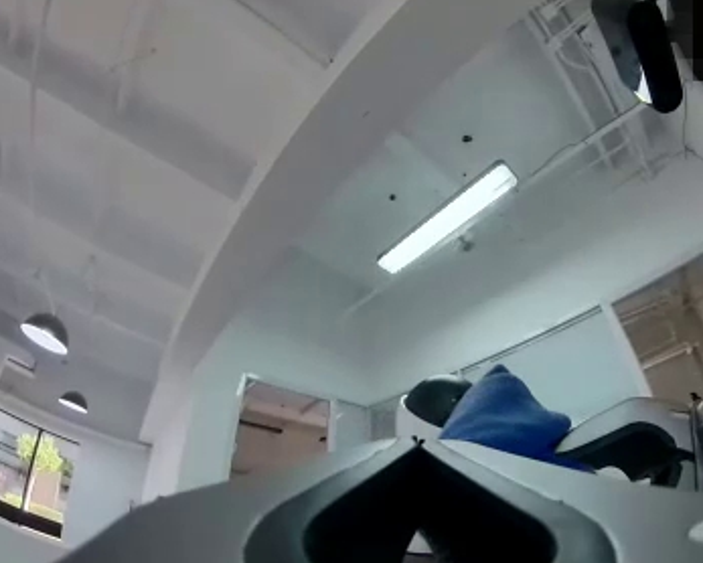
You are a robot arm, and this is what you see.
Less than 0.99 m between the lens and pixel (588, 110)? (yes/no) no
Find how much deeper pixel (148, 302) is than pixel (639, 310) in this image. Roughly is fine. 1.8 m behind.
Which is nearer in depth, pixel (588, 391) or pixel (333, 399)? That's pixel (588, 391).
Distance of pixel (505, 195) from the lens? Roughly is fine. It's roughly 1.9 m from the lens.
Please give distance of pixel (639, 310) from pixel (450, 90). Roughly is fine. About 2.3 m apart.
